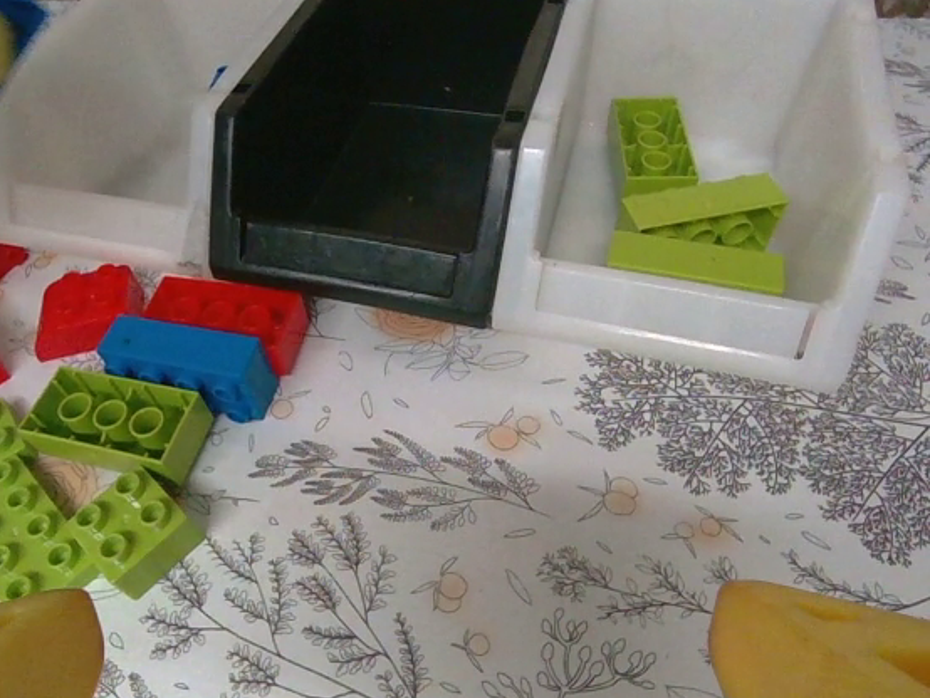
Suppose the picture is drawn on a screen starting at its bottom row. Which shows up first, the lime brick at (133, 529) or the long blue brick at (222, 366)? the lime brick
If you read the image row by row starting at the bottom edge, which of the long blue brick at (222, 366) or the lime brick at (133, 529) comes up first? the lime brick
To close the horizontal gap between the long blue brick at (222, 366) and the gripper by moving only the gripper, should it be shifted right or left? left
